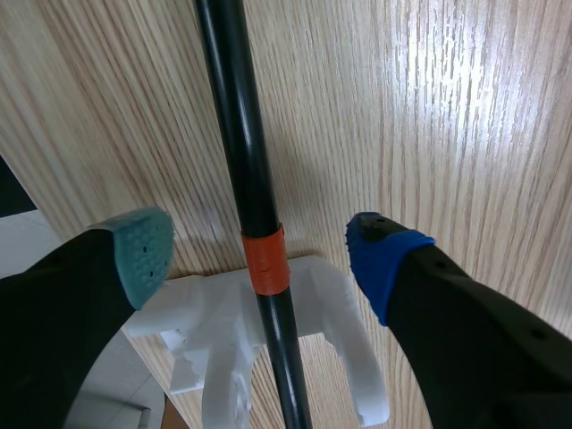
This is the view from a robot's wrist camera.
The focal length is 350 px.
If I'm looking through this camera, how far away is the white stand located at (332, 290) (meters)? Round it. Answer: Close to 0.13 m.
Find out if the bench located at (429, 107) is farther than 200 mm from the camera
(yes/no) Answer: no
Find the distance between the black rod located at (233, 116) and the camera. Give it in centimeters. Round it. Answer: About 9 cm.
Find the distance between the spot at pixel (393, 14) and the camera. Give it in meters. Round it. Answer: It's 0.10 m away.
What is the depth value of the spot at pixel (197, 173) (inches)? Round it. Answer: About 5 in.
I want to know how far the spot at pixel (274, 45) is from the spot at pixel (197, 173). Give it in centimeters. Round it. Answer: Roughly 5 cm.
